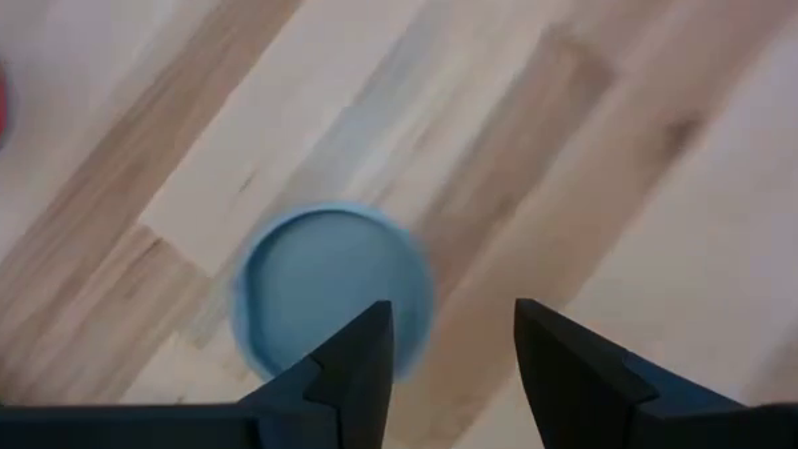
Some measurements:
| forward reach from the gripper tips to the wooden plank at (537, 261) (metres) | 0.08 |
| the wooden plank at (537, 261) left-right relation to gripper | right |
